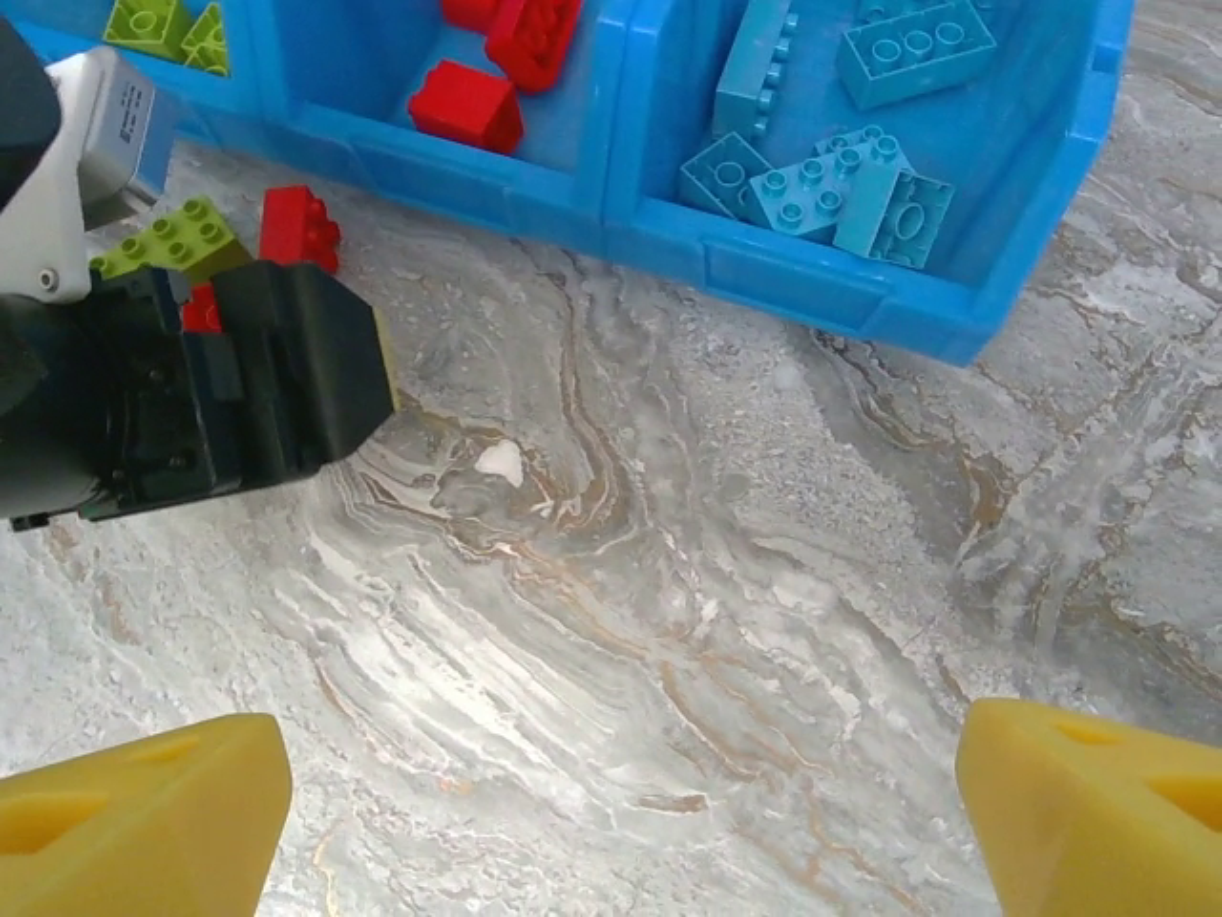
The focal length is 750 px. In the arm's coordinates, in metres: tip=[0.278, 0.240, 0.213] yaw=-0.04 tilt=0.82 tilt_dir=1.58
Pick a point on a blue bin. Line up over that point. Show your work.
Blue bin: pixel (329, 71)
Going straight down, the gripper lands at: (652, 749)
Offset right in the picture ≈ -0.129 m
Offset up in the picture ≈ 0.277 m
Picture right, in the arm's axes = (cos(yaw), sin(yaw)) = (cos(-0.04), sin(-0.04)) = (0.999, -0.040)
Picture up, in the arm's axes = (-sin(yaw), cos(yaw)) = (0.040, 0.999)
Move = offset right × picture right + offset up × picture up = -0.129 × (0.999, -0.040) + 0.277 × (0.040, 0.999) = (-0.118, 0.282) m
Target = tip + move = (0.278, 0.240) + (-0.118, 0.282) = (0.160, 0.522) m
Distance to move = √((-0.118)² + 0.282²) = 0.306 m
Lined up before the move (within 0.02 m)? 0.306 ≥ 0.02, so no
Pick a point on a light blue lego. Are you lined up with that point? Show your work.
Light blue lego: pixel (936, 48)
Going straight down, the gripper lands at: (652, 749)
Offset right in the picture ≈ 0.147 m
Offset up in the picture ≈ 0.306 m
Picture right, in the arm's axes = (cos(yaw), sin(yaw)) = (cos(-0.04), sin(-0.04)) = (0.999, -0.040)
Picture up, in the arm's axes = (-sin(yaw), cos(yaw)) = (0.040, 0.999)
Move = offset right × picture right + offset up × picture up = 0.147 × (0.999, -0.040) + 0.306 × (0.040, 0.999) = (0.159, 0.300) m
Target = tip + move = (0.278, 0.240) + (0.159, 0.300) = (0.437, 0.540) m
Distance to move = √(0.159² + 0.300²) = 0.340 m
Lined up (within 0.02 m)? 0.340 ≥ 0.02, so no
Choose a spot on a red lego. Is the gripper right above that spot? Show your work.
Red lego: pixel (464, 104)
Going straight down, the gripper lands at: (652, 749)
Offset right in the picture ≈ -0.074 m
Offset up in the picture ≈ 0.272 m
Picture right, in the arm's axes = (cos(yaw), sin(yaw)) = (cos(-0.04), sin(-0.04)) = (0.999, -0.040)
Picture up, in the arm's axes = (-sin(yaw), cos(yaw)) = (0.040, 0.999)
Move = offset right × picture right + offset up × picture up = -0.074 × (0.999, -0.040) + 0.272 × (0.040, 0.999) = (-0.063, 0.275) m
Target = tip + move = (0.278, 0.240) + (-0.063, 0.275) = (0.215, 0.515) m
Distance to move = √((-0.063)² + 0.275²) = 0.282 m
Lined up (within 0.02 m)? 0.282 ≥ 0.02, so no
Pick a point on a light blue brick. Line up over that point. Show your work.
Light blue brick: pixel (892, 214)
Going straight down, the gripper lands at: (652, 749)
Offset right in the picture ≈ 0.095 m
Offset up in the picture ≈ 0.180 m
Picture right, in the arm's axes = (cos(yaw), sin(yaw)) = (cos(-0.04), sin(-0.04)) = (0.999, -0.040)
Picture up, in the arm's axes = (-sin(yaw), cos(yaw)) = (0.040, 0.999)
Move = offset right × picture right + offset up × picture up = 0.095 × (0.999, -0.040) + 0.180 × (0.040, 0.999) = (0.102, 0.176) m
Target = tip + move = (0.278, 0.240) + (0.102, 0.176) = (0.380, 0.416) m
Distance to move = √(0.102² + 0.176²) = 0.203 m
Lined up before the move (within 0.02 m)? 0.203 ≥ 0.02, so no
